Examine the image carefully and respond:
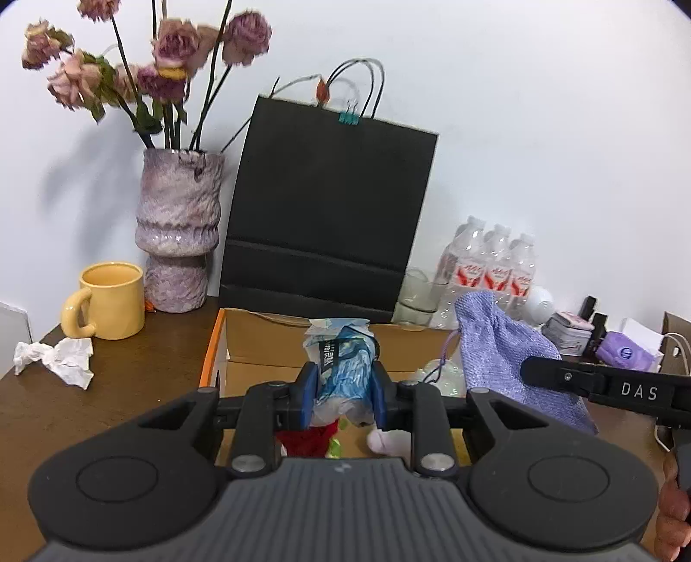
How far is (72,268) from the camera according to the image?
49.1cm

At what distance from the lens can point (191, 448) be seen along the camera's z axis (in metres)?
0.060

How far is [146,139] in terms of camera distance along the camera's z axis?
343 millimetres

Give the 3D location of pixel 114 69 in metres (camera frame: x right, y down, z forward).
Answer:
(-0.320, -0.306, 0.281)

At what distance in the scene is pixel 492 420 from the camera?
0.075 metres

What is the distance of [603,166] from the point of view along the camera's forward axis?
532mm

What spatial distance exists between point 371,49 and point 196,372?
1.798 ft

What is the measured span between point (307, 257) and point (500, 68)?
508 millimetres

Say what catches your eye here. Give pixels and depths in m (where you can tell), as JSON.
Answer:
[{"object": "open cardboard box", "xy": [259, 342], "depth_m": 0.367}, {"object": "black paper bag", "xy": [328, 208], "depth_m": 0.416}, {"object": "lilac pouch", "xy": [501, 359]}, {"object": "yellow mug", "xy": [108, 301], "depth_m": 0.317}]

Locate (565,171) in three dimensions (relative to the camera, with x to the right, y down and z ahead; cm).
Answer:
(47.0, -25.1, 53.1)

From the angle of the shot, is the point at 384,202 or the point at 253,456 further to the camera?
the point at 384,202

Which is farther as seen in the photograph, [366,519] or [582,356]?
[582,356]

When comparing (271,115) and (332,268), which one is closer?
(271,115)

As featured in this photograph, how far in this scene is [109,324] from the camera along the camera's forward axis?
326mm

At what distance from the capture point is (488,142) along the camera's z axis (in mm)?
502

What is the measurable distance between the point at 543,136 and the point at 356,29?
411mm

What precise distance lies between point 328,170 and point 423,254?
25.5 cm

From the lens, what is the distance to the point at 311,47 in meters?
0.416
